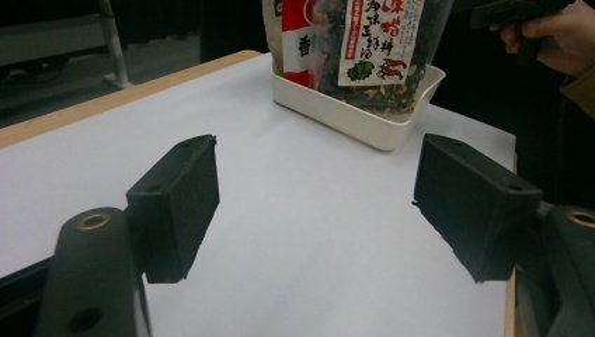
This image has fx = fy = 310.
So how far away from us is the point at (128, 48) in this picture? It's about 2167 millimeters away.
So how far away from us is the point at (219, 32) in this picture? It's about 1333 millimeters away.
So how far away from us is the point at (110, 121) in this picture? It's about 392 millimeters away.
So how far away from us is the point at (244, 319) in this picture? It's about 226 millimeters away.
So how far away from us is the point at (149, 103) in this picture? It's about 439 millimeters away.
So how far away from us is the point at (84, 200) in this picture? It's about 289 millimeters away.
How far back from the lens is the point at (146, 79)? Around 1844 millimeters.
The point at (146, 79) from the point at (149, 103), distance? ~1634 millimeters
